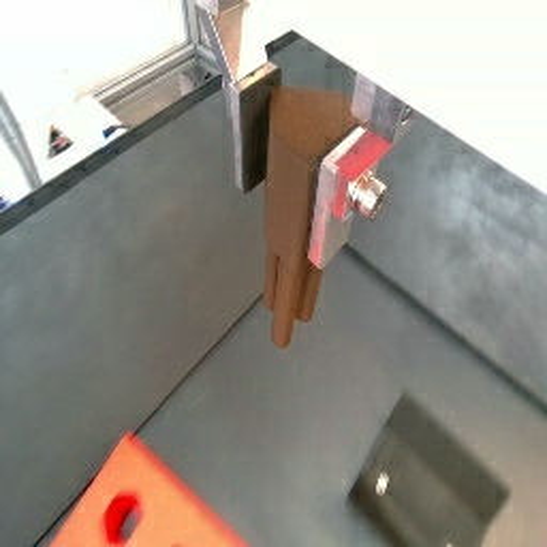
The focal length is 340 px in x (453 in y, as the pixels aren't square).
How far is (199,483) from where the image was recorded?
0.36 metres

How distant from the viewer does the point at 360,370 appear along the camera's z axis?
16.93 inches

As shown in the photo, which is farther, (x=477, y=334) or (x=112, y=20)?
(x=112, y=20)

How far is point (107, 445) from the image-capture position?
369 millimetres

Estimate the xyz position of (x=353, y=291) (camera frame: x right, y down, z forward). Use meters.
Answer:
(0.127, 0.017, 0.490)

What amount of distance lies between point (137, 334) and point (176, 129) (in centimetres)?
19.2

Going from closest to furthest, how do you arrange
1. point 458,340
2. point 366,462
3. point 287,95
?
point 287,95, point 366,462, point 458,340

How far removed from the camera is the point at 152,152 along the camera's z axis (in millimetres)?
396

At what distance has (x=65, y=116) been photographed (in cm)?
46.6

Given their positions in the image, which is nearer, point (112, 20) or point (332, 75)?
point (332, 75)

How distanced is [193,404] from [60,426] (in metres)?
0.14

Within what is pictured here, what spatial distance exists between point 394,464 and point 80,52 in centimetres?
86.6

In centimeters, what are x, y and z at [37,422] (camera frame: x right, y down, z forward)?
(-23.1, 11.0, 33.3)

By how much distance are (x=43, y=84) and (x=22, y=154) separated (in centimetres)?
7.5

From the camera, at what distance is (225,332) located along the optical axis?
44.6 centimetres

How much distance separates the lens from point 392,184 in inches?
19.27

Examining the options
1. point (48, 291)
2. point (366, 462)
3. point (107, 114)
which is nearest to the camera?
point (48, 291)

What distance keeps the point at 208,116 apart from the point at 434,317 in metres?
0.37

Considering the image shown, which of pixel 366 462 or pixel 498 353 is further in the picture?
pixel 498 353

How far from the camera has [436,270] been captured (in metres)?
0.46

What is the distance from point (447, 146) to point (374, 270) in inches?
6.33

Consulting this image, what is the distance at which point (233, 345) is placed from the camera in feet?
1.47

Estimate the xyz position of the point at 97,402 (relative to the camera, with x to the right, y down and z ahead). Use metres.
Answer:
(-0.185, 0.104, 0.362)
